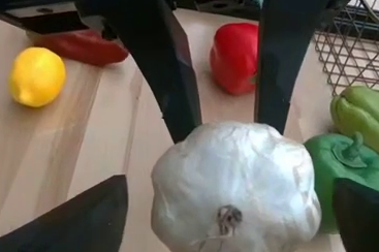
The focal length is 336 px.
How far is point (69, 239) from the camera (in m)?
0.068
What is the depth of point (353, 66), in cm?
50.0
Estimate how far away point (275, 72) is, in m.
0.116
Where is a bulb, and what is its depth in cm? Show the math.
Location: (237, 198)
Edge pixels: (153, 201), (318, 201)
Size in pixels = 318 − 153 = 165 px
Real size ≈ 4.5 cm
Distance = focal length × real size ÷ size in pixels = 336 × 4.5 ÷ 165 = 9.2 cm
